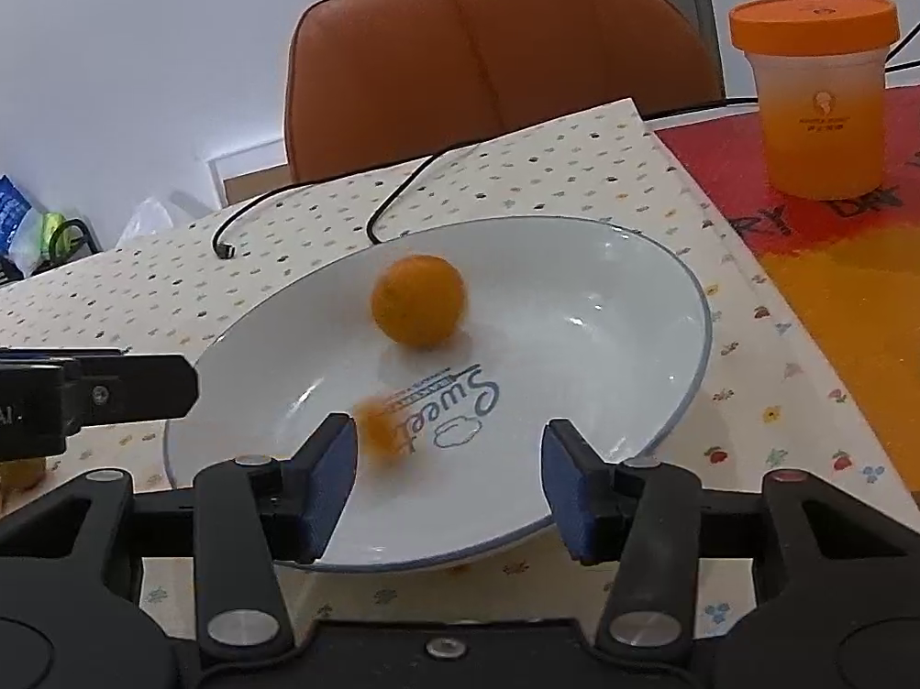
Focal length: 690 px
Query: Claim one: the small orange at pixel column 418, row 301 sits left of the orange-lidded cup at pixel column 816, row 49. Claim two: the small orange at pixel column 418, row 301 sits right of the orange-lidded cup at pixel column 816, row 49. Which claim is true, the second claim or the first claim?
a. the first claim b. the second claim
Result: a
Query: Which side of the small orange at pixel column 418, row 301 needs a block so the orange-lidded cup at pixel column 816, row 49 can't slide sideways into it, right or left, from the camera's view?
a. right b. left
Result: a
